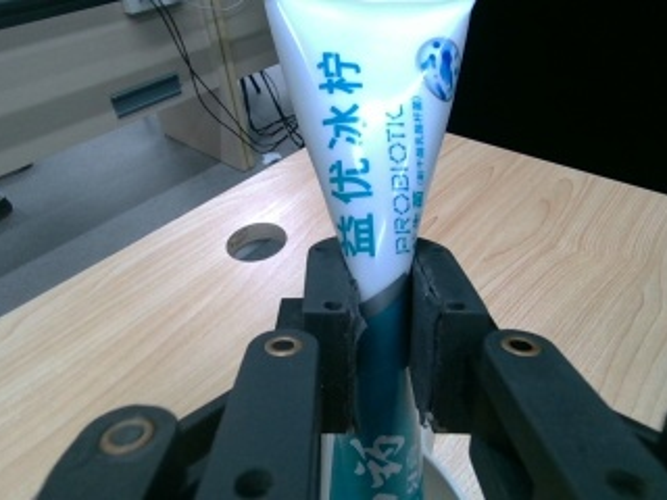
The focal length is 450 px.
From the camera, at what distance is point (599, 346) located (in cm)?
26.4

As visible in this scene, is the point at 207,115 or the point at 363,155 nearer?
the point at 363,155

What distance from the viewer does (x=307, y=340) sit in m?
0.072

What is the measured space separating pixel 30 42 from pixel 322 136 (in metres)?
1.282

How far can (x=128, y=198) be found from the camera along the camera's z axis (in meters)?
1.571

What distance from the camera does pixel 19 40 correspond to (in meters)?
1.028

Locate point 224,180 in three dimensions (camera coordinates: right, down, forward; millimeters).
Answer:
(-393, -251, 1622)

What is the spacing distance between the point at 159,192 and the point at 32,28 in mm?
640

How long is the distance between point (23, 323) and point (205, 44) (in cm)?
125.1

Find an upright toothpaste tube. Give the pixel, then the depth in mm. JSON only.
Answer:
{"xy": [372, 126], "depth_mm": 80}

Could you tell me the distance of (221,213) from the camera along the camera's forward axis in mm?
403

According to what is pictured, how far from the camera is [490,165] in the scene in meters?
0.426

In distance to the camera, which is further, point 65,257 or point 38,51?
point 65,257

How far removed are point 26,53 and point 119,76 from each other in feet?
0.730

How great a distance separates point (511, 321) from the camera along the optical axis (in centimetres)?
28.3

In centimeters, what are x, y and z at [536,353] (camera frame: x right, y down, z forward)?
(3.1, 1.6, 7.0)

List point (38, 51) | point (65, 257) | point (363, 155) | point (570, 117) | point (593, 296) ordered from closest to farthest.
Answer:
point (363, 155), point (593, 296), point (570, 117), point (38, 51), point (65, 257)

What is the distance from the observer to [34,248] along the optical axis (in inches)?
54.68
